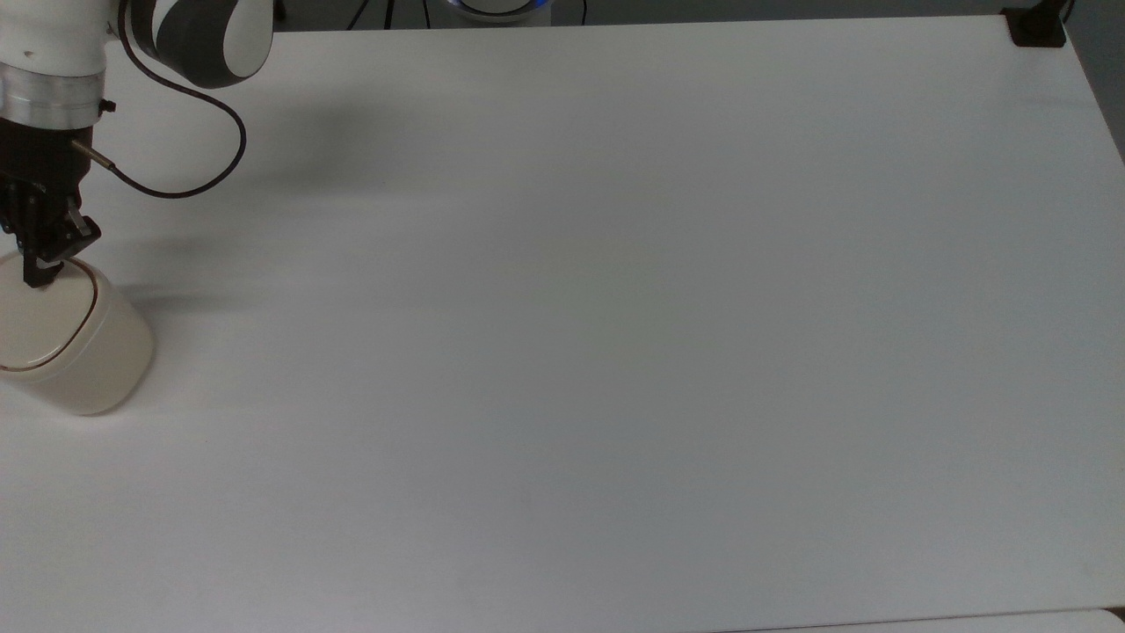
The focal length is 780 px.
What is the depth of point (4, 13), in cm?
58.2
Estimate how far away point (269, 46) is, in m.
0.69
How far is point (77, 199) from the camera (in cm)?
69.5
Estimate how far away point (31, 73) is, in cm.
60.7
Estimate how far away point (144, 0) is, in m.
0.64
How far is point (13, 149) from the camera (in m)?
0.65
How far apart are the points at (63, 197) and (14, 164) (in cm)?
4.4
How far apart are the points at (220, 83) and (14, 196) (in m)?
0.21
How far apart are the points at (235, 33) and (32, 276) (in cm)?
31.4
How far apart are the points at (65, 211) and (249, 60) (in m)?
0.21
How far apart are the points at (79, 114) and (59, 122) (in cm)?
1.7
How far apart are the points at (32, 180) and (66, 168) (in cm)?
2.8
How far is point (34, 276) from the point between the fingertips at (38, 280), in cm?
1.6
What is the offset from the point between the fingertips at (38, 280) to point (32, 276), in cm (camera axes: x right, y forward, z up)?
0.6, -1.7, 0.3
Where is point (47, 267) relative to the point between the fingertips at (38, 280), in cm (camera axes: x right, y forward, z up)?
2.0, -1.6, 1.2
